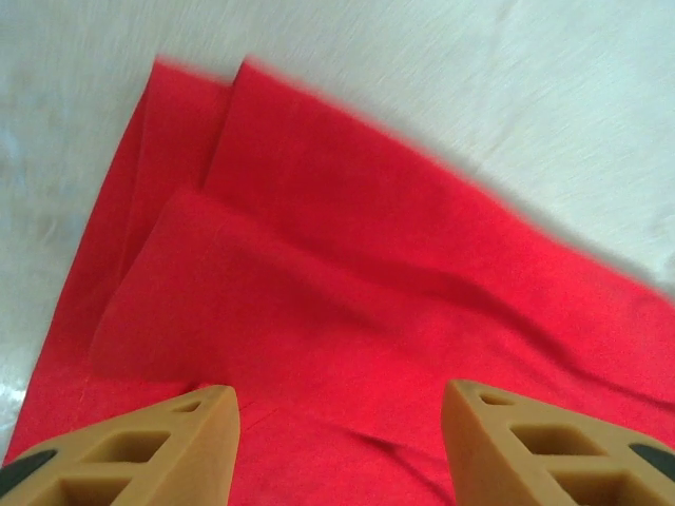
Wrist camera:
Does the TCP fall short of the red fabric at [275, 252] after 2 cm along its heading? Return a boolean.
true
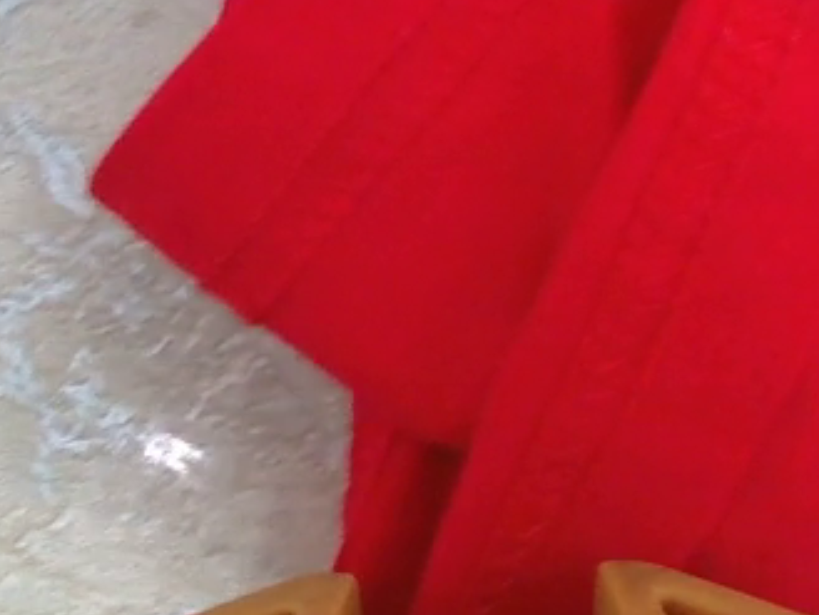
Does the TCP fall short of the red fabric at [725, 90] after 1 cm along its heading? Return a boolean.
true
